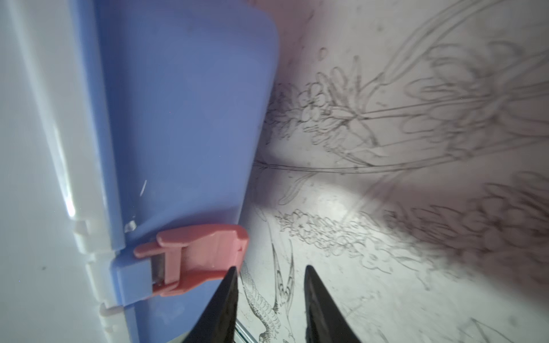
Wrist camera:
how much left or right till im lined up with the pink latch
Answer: left: 42 millimeters
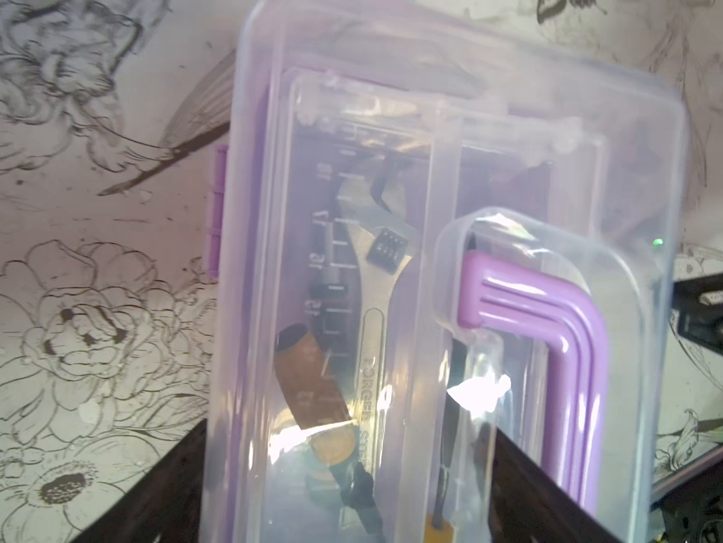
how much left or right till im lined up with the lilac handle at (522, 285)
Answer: right: 57 millimeters
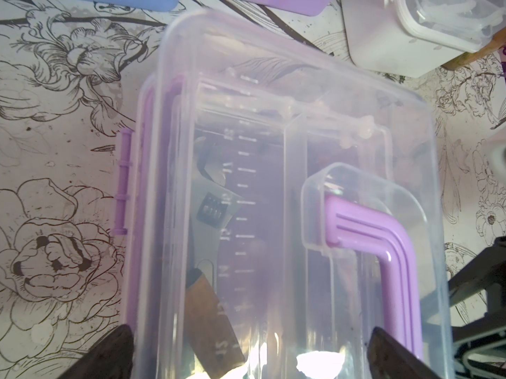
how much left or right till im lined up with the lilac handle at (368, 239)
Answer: right: 47 millimeters
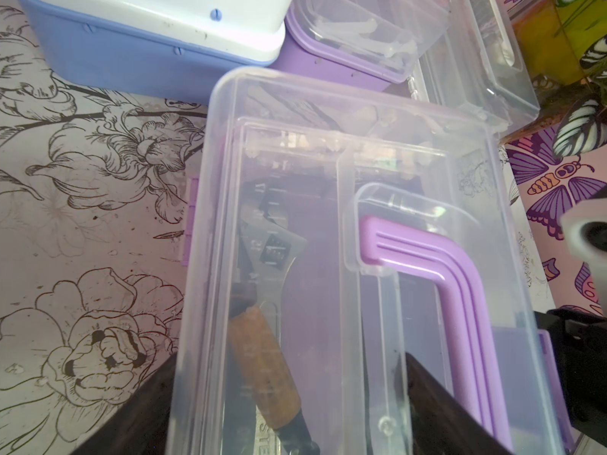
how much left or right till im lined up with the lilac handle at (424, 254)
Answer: right: 51 millimeters
